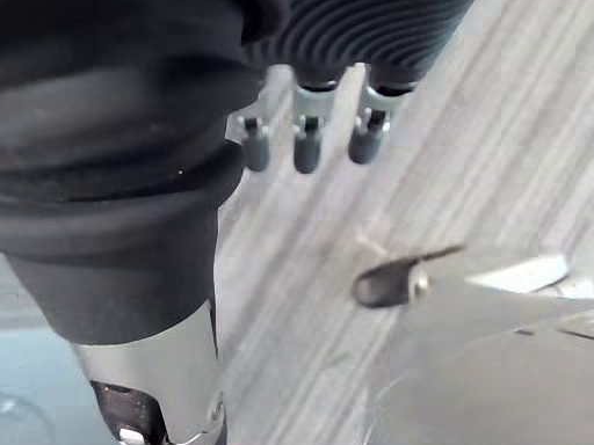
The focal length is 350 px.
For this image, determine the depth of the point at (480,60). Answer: It's roughly 57.1 cm from the lens.
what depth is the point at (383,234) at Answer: About 57.9 cm from the camera.
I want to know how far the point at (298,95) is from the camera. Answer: Close to 18.7 cm.
